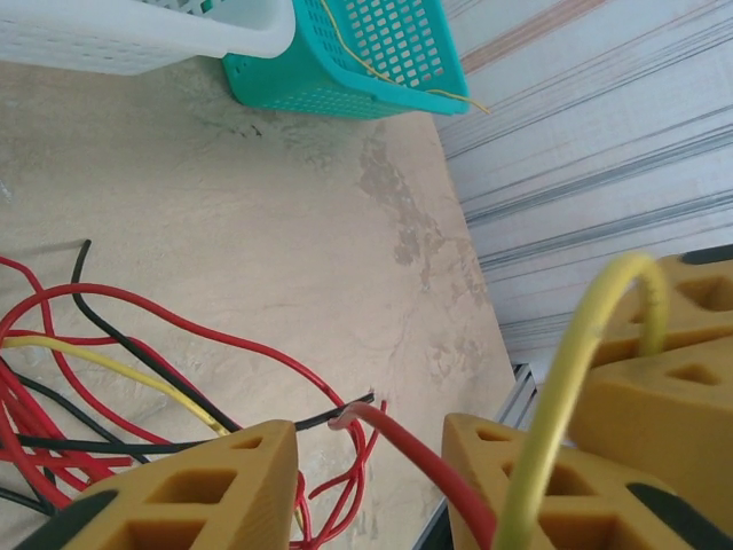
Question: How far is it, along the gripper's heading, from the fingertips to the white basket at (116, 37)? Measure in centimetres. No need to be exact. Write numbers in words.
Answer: Twelve centimetres

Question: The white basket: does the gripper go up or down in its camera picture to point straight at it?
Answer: Up

